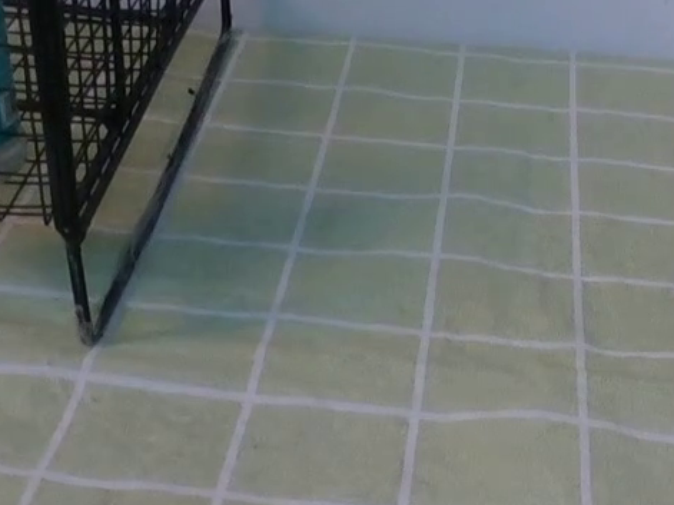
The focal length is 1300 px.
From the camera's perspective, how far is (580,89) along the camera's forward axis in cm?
57.1

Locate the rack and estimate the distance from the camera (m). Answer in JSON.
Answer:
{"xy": [45, 70], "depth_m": 0.353}

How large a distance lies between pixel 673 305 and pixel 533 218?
0.224 feet

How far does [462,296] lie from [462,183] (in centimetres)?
7.7

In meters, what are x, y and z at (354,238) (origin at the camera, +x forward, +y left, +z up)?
(0.464, -0.006, 0.005)

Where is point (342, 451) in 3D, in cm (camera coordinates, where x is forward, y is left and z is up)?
(36.9, -0.2, -5.7)

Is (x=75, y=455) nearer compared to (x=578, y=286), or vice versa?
(x=75, y=455)

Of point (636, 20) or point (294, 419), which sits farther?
point (636, 20)

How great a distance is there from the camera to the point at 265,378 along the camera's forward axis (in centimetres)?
39.6

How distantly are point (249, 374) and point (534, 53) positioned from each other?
0.27 m

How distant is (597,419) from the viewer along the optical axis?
1.254ft

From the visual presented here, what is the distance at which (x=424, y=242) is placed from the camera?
1.516ft

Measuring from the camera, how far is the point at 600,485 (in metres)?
0.36

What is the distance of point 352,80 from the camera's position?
0.57 metres

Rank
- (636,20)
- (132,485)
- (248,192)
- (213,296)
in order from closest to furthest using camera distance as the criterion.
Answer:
(132,485) → (213,296) → (248,192) → (636,20)

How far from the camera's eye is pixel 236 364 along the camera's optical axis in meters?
0.40

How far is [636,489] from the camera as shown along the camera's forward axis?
1.176 feet

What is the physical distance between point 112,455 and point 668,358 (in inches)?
6.93
